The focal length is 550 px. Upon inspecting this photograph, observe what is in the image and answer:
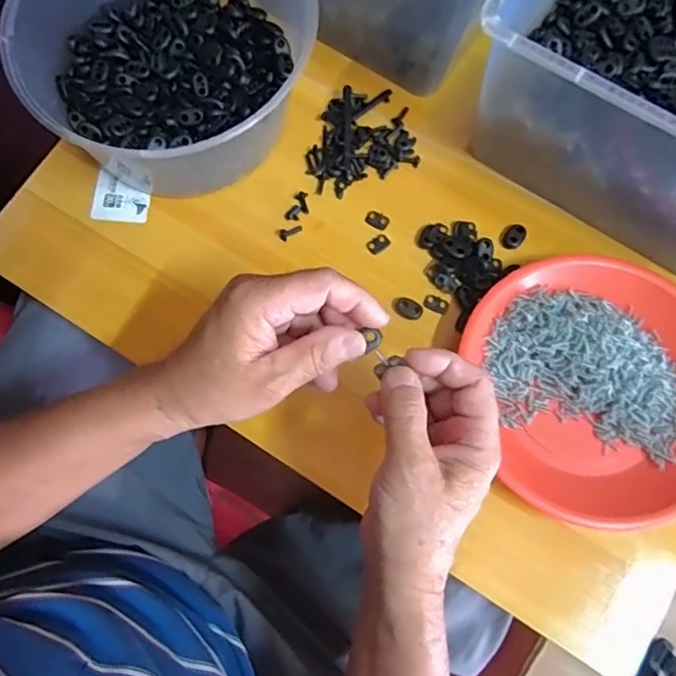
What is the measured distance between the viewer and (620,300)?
17.78 inches

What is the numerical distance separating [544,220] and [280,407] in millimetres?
267

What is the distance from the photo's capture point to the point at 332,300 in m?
0.305

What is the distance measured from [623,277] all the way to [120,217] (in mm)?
409

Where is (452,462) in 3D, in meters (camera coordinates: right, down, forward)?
(0.062, 0.069, 0.309)

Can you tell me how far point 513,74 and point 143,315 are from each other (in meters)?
0.330

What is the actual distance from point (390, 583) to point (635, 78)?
1.413 feet

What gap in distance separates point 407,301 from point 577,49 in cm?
24.1

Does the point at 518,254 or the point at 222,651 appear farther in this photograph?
the point at 518,254

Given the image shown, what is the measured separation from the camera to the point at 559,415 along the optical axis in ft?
1.405

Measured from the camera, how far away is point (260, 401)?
30.3cm

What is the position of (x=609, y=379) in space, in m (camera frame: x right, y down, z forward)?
(0.195, 0.031, 0.420)

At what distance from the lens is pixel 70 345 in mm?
455

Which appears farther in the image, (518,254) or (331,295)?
(518,254)

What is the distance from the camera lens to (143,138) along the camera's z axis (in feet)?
1.418

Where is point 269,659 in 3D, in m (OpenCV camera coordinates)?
(-0.053, 0.246, 0.412)

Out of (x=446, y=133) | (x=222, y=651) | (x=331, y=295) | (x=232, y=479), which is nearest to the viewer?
(x=331, y=295)

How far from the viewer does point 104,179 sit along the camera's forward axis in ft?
1.518

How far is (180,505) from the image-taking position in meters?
0.489

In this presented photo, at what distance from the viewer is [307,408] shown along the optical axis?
1.367ft

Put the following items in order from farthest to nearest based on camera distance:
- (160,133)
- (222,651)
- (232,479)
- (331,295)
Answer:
(232,479)
(160,133)
(222,651)
(331,295)

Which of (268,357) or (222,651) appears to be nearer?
(268,357)

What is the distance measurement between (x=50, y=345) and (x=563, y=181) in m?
0.441
